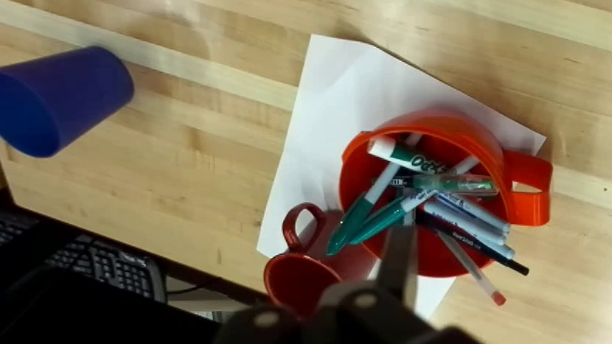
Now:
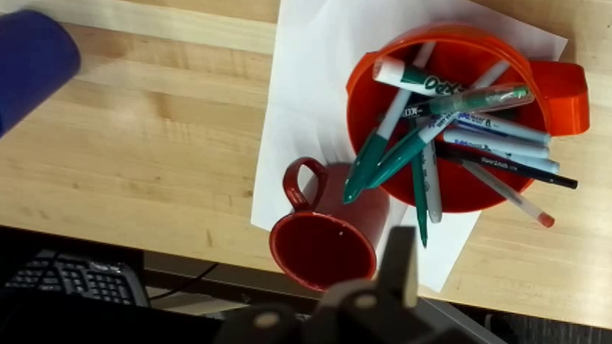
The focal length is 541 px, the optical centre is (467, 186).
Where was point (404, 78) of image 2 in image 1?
[394, 154]
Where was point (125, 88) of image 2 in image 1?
[167, 120]
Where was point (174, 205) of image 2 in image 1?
[193, 223]
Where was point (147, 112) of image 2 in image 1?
[182, 142]
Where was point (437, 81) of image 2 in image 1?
[423, 159]
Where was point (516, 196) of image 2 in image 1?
[477, 271]
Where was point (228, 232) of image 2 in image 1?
[235, 253]
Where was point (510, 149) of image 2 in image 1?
[475, 230]
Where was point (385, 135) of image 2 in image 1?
[371, 200]
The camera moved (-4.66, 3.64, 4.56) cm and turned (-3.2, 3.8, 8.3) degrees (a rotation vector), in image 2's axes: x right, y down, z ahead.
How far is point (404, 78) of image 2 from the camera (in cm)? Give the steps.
Same point in image 1: (394, 154)
Lens distortion: small
Without the rotation = (394, 154) rotated by (3.2, -3.8, -8.3) degrees = (351, 137)
Parallax in y = 137 − 78 = 59 px
Pixels from centre = 137 − 186 = -49 px
Depth = (focal length × move down − pixels from centre × move ahead) ÷ parallax = (541 × 3.64 − (-49) × 4.56) ÷ 59 = (1969.24 − (-223.44)) ÷ 59 = 2192.68 ÷ 59 = 37.2 cm
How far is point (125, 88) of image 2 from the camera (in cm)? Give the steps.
Same point in image 1: (167, 120)
Lens distortion: small
Without the rotation = (167, 120) rotated by (3.2, -3.8, -8.3) degrees = (107, 135)
Parallax in y = 135 − 88 = 47 px
Pixels from centre = 135 − 186 = -51 px
Depth = (focal length × move down − pixels from centre × move ahead) ÷ parallax = (541 × 3.64 − (-51) × 4.56) ÷ 47 = (1969.24 − (-232.56)) ÷ 47 = 2201.8 ÷ 47 = 46.8 cm
